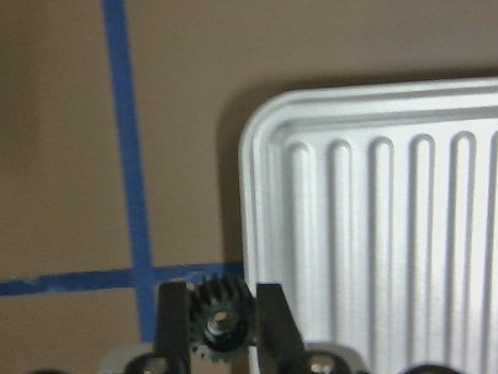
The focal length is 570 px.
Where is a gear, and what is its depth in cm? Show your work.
Position in the image: (221, 303)
Opposite edges: (222, 277), (222, 361)
Apparent size = 361 - 277 = 84 px
Real size ≈ 2.2 cm
Depth = focal length × real size / apparent size = 570 × 2.2 / 84 = 14.9 cm
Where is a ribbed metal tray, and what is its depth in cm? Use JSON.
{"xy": [407, 216], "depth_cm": 29.9}
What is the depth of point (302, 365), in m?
0.112
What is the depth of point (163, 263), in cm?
29.9
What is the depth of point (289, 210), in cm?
29.4
